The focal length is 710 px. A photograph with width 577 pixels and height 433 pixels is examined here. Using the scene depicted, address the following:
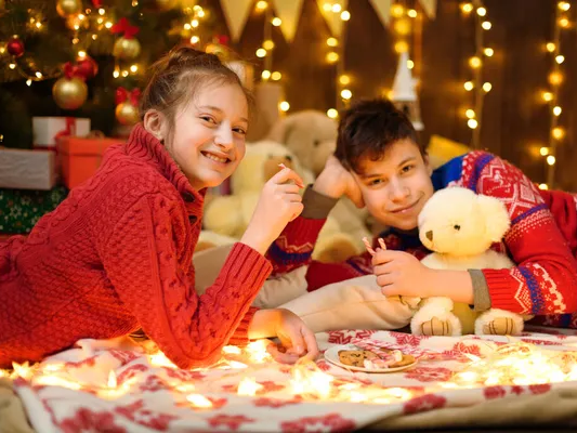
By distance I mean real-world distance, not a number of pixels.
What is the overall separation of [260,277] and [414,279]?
0.42m

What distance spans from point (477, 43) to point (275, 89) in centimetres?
95

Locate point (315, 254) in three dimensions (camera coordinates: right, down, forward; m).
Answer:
(0.08, 0.12, 2.23)

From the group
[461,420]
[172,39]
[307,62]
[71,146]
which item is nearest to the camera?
[461,420]

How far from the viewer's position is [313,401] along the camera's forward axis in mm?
1075

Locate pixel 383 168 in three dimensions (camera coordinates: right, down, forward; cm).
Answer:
(23, -12, 173)

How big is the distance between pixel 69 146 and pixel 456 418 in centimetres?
158

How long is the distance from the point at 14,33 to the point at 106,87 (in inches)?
14.7

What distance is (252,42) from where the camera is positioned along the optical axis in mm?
3082

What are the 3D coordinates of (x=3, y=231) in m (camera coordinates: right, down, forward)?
(-0.85, 0.04, 2.14)

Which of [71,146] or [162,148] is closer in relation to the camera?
[162,148]

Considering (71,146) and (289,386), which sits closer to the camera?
(289,386)

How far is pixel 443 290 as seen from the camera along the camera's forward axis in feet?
5.07

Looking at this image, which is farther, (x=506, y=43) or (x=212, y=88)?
(x=506, y=43)

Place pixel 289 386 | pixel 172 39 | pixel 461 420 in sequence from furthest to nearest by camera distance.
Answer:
pixel 172 39 → pixel 289 386 → pixel 461 420

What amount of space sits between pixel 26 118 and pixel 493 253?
1.54m

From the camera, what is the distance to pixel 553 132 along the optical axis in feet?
9.88

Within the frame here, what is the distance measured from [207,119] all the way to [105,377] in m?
0.51

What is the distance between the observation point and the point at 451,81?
10.2ft

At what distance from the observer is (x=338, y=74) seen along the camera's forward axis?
315 cm

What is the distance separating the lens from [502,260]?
5.39 feet

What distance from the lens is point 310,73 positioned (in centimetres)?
314

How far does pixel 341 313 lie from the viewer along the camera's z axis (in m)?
1.63
